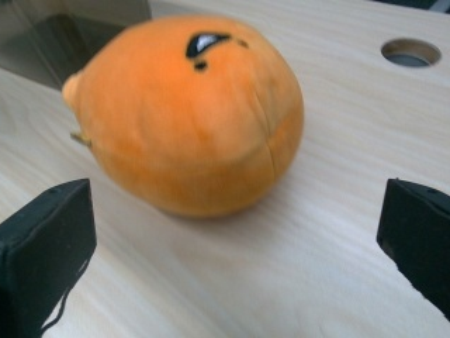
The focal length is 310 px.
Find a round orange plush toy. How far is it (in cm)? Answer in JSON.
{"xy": [183, 97], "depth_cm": 13.9}
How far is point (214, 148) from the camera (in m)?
0.141
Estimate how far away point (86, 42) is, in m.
0.270
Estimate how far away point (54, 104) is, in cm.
29.8
